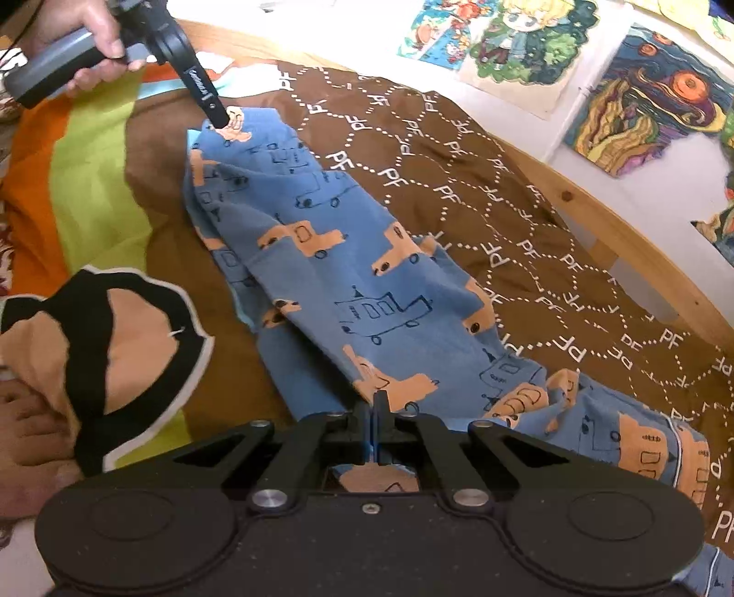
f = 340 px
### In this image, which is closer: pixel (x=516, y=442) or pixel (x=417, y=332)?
pixel (x=516, y=442)

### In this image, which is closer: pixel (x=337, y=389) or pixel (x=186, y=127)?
pixel (x=337, y=389)

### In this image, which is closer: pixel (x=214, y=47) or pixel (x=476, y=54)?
pixel (x=214, y=47)

